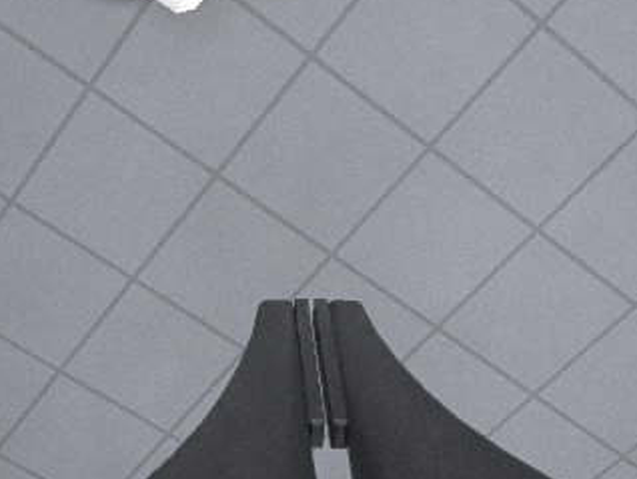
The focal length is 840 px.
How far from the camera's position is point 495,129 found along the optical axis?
23.6 cm

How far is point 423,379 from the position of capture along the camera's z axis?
0.895 ft

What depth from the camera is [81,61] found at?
0.218 metres

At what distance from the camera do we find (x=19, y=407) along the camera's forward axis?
0.266 meters

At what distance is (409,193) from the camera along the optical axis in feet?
0.797

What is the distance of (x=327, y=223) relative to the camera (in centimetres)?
24.5

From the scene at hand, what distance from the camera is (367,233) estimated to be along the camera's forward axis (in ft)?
0.813

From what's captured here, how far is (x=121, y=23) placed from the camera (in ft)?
0.703

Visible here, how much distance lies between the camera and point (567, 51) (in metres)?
0.228
